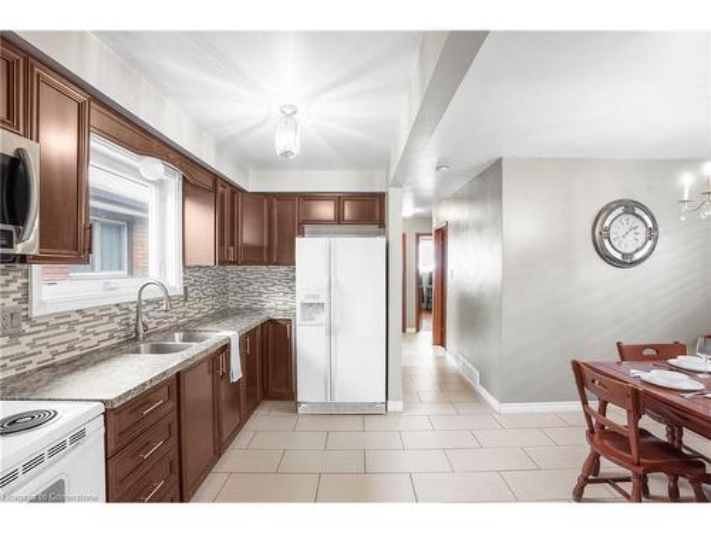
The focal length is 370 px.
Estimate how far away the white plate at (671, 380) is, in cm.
197.0
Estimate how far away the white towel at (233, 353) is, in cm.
275.0
